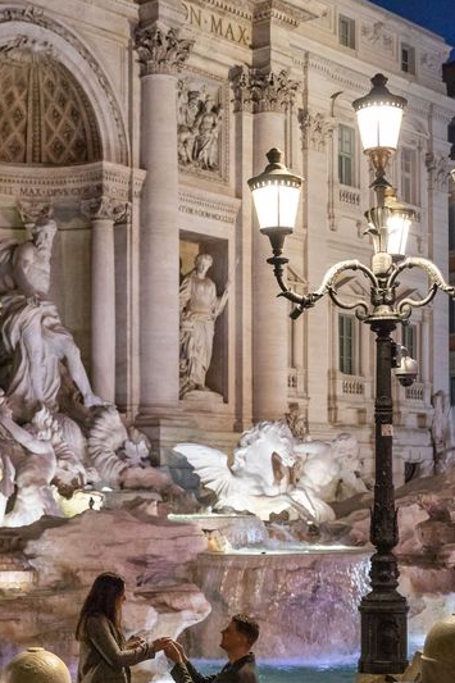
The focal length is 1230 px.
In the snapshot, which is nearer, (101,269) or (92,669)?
(92,669)

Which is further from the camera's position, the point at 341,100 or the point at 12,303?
the point at 341,100

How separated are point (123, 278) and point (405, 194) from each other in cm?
1006

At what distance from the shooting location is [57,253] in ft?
72.5

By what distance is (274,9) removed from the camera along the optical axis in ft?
80.6

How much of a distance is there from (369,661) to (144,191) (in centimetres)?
1474

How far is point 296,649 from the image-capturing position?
15.5 metres

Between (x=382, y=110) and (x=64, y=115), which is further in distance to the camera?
(x=64, y=115)

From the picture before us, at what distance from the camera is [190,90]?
77.9ft

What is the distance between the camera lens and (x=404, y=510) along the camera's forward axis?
18997 millimetres

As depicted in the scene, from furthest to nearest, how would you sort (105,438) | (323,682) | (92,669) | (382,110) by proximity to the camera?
(105,438) > (323,682) > (382,110) > (92,669)

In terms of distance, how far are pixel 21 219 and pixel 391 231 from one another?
12.1 m

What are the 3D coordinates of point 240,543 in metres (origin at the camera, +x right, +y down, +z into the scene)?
(0.18, 2.84, 17.19)

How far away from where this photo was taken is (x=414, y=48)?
29.8 meters

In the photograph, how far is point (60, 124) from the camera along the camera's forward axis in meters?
21.9

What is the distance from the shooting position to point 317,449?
67.4 ft

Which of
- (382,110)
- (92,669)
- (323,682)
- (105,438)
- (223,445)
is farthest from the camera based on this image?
(223,445)

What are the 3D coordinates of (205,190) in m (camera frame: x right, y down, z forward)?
(-0.42, -2.88, 23.60)

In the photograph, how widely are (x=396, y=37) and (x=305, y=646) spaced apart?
17.7 metres

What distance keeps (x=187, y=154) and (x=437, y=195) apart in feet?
29.2

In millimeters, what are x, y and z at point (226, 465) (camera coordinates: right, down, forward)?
(-21, 2056, 20288)

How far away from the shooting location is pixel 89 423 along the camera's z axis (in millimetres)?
19683

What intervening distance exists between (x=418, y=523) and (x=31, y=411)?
20.6 feet
